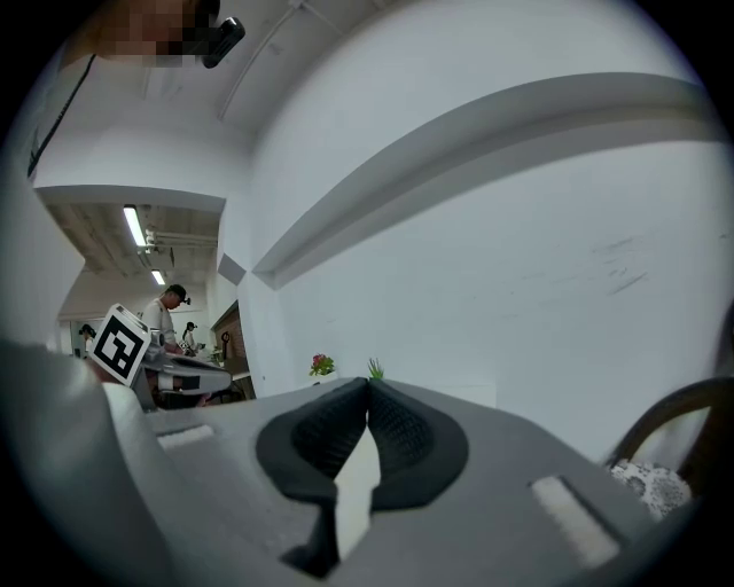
the point at (481, 333) depth (from camera) (mm) = 434
greater camera distance (the point at (476, 154), the point at (231, 236)) = point at (231, 236)
the point at (306, 352) camera depth (mm) = 941
the point at (474, 269) observed depth (mm) = 446
